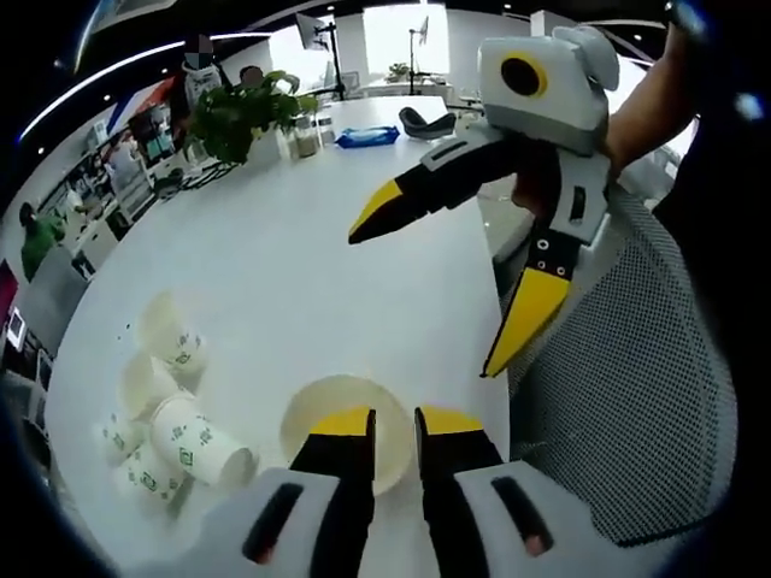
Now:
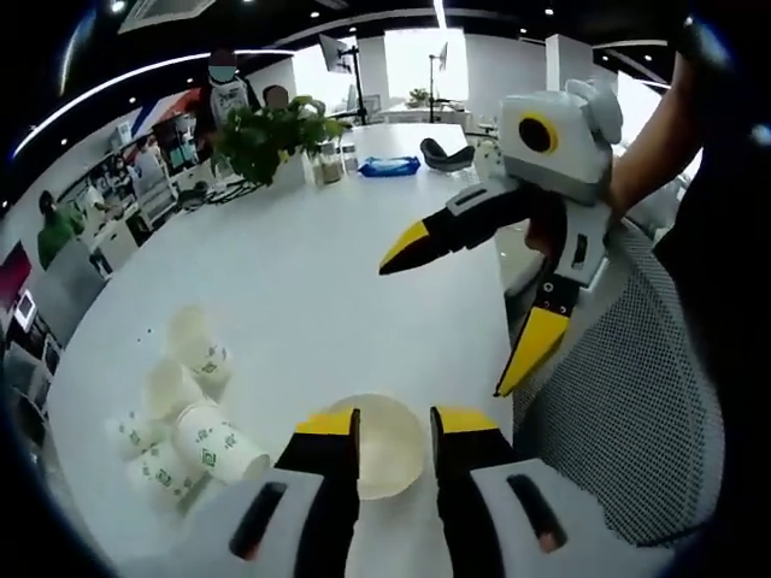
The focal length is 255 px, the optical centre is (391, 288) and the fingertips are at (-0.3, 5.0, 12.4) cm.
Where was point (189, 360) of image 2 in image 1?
[161, 351]
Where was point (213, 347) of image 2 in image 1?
[185, 335]
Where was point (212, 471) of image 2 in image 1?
[191, 471]
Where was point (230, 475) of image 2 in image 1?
[209, 474]
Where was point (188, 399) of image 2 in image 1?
[162, 393]
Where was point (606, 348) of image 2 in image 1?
[607, 315]
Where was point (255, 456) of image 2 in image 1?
[234, 451]
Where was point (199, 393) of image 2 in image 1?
[173, 385]
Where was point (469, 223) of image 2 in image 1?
[447, 179]
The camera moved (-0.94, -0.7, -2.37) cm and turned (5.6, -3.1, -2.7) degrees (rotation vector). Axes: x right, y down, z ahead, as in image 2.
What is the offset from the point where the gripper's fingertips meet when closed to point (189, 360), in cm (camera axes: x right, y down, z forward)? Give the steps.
Same point in image 1: (161, 351)
Lens distortion: too large to triangulate
Estimated depth: about 20.2 cm
Right of the camera: about -21.9 cm
Down from the camera: about 7.8 cm
From the fingertips = (right, down, depth) - fingertips = (-21.9, 7.8, 20.2) - (-0.3, 5.0, 12.4) = (-21.6, 2.8, 7.8) cm
Between the fingers? no
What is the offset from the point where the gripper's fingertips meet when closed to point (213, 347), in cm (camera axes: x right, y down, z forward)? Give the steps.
Same point in image 1: (185, 335)
Lens distortion: too large to triangulate
Estimated depth: about 23.2 cm
Right of the camera: about -20.2 cm
Down from the camera: about 6.7 cm
From the fingertips = (right, down, depth) - fingertips = (-20.2, 6.7, 23.2) - (-0.3, 5.0, 12.4) = (-19.9, 1.7, 10.8) cm
Between the fingers? no
